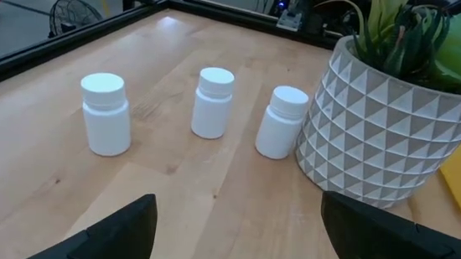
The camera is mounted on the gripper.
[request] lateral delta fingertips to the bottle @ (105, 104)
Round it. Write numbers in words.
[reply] ten centimetres left
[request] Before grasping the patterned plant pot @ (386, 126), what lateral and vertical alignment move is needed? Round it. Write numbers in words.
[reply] twelve centimetres right and zero centimetres up
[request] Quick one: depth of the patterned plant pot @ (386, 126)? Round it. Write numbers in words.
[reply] twenty-one centimetres
